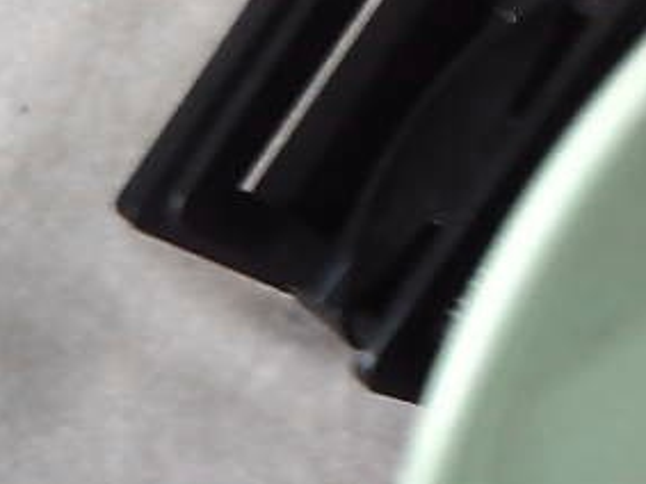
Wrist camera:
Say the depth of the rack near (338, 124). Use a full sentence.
The rack near (338, 124) sits 26.0 cm from the camera.
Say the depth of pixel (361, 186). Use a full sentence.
Pixel (361, 186) sits 27.1 cm from the camera.
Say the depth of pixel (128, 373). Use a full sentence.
Pixel (128, 373) sits 32.8 cm from the camera.
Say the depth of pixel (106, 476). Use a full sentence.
Pixel (106, 476) sits 32.3 cm from the camera.
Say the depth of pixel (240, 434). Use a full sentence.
Pixel (240, 434) sits 30.3 cm from the camera.
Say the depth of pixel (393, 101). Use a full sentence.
Pixel (393, 101) sits 26.5 cm from the camera.
